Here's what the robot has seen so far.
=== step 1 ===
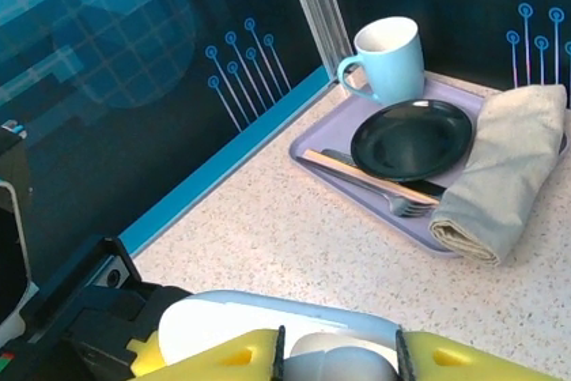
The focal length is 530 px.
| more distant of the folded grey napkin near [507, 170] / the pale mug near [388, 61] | The pale mug |
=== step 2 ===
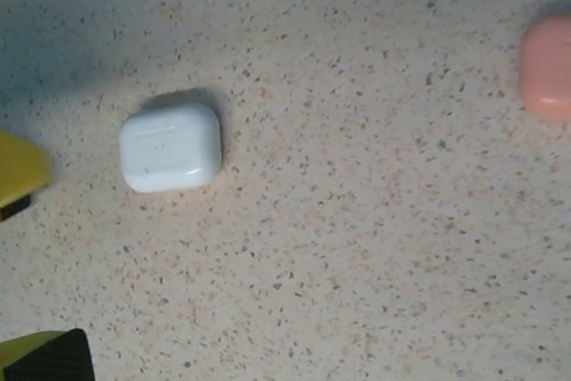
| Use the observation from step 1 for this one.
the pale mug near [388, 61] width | 11 cm |
